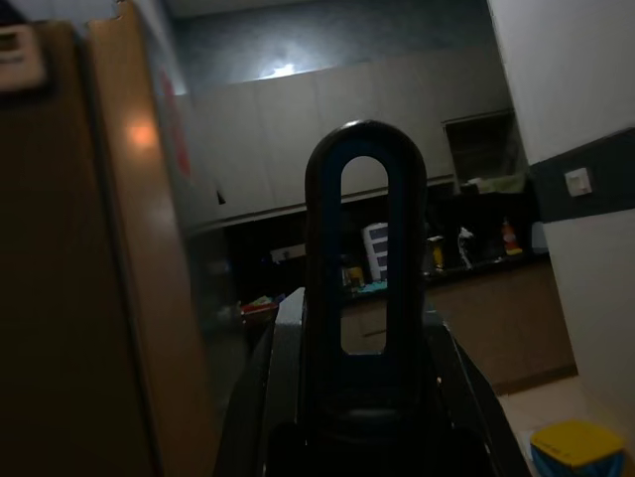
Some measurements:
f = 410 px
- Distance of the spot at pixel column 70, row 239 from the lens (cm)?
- 35.7 cm
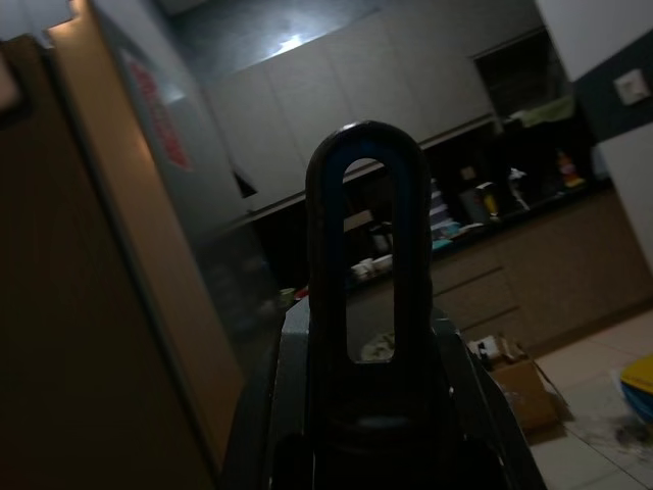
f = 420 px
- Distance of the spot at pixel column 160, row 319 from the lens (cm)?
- 37.0 cm
